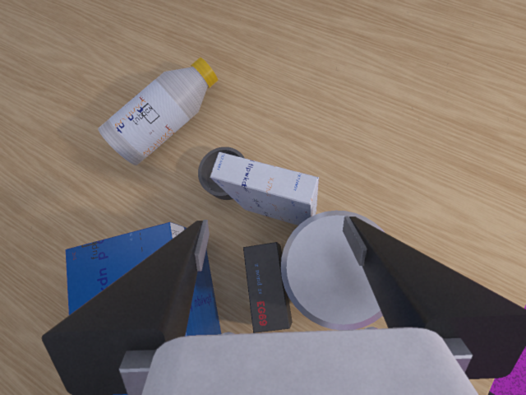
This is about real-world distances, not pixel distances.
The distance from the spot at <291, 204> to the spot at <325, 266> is 2 inches.
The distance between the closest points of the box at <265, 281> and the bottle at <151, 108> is 6 inches.
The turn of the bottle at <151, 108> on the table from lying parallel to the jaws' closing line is 39 deg.
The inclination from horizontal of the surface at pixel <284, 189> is 0 deg.
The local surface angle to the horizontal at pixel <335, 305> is 0 deg.
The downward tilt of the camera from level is 74 deg.
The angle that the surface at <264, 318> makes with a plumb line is 90 deg.
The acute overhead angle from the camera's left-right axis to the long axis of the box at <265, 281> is 82 deg.
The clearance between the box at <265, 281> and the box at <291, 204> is 1 inch.
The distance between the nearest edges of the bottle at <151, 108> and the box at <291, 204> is 4 inches.
